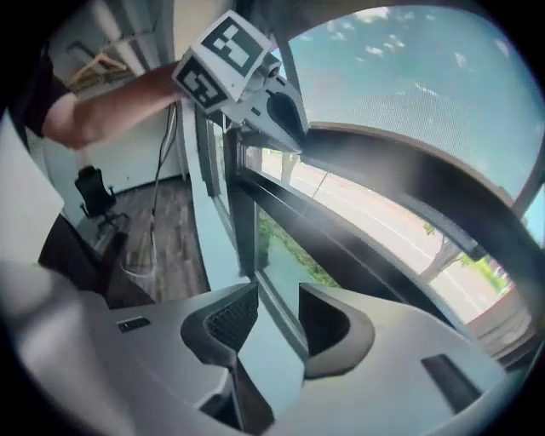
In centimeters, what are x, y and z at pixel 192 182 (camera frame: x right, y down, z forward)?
(-195.5, -89.3, 267.9)

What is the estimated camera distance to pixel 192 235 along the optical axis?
1.43 metres

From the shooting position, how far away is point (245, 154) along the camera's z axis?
18.00 inches

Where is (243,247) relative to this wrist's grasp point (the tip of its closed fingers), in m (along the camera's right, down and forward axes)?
(-0.191, 0.123, 0.705)

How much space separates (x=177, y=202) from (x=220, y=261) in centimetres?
180.6

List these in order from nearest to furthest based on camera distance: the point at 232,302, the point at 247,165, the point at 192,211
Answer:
the point at 232,302
the point at 247,165
the point at 192,211

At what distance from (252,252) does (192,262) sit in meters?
0.73

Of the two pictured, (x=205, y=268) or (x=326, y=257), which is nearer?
(x=326, y=257)

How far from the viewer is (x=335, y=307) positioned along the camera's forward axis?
0.195 ft

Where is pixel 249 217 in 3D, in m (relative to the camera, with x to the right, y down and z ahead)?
(-0.136, -0.015, 0.701)

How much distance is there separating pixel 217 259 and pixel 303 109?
123.9 centimetres

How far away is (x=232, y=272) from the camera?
3.351ft

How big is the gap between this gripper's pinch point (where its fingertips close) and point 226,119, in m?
0.18

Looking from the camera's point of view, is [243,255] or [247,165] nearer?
[247,165]

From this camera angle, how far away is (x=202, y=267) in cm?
108.6

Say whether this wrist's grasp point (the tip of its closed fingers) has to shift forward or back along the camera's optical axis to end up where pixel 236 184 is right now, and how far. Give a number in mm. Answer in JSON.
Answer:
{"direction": "forward", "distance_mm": 424}

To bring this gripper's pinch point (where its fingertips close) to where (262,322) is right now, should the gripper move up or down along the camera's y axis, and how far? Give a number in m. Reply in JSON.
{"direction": "down", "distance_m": 0.642}

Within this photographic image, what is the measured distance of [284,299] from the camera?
32.99 inches

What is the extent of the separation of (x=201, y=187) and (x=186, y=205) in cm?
62.0

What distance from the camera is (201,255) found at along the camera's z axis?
3.894 feet

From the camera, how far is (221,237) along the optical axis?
1343mm

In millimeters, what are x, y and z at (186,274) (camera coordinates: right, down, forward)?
(-833, 511, 1018)

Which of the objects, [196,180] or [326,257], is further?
[196,180]

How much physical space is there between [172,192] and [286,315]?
316.8 centimetres

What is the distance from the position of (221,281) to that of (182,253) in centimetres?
63.9

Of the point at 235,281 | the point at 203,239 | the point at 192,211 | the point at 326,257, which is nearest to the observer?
the point at 326,257

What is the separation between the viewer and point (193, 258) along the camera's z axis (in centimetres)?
116.5
